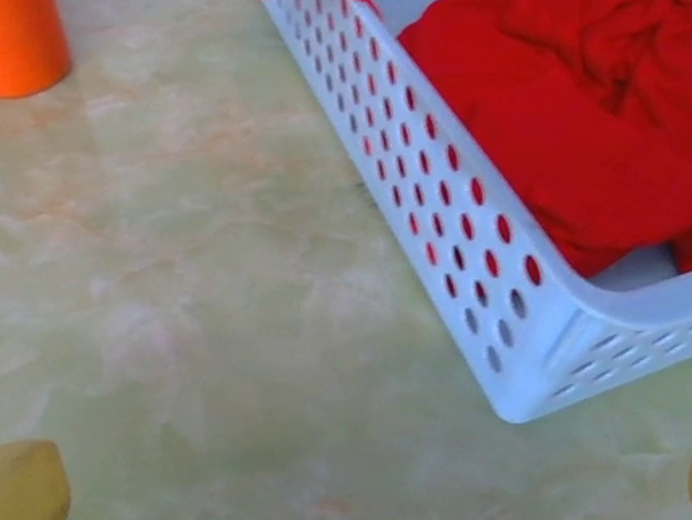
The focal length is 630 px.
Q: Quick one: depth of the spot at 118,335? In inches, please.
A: 8.6in
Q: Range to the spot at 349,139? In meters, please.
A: 0.269m
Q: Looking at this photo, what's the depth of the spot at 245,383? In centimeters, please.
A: 21.0cm
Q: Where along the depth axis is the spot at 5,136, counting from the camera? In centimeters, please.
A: 27.3cm
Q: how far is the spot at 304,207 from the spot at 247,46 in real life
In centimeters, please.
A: 12.1cm
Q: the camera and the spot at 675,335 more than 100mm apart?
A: Yes
